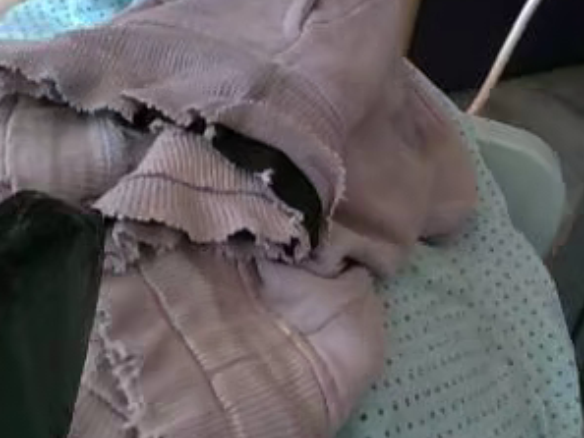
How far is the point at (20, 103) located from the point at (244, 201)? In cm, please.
Roughly 8 centimeters
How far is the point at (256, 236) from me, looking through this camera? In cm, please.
Roughly 24 centimeters
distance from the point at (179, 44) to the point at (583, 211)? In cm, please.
Roughly 63 centimeters
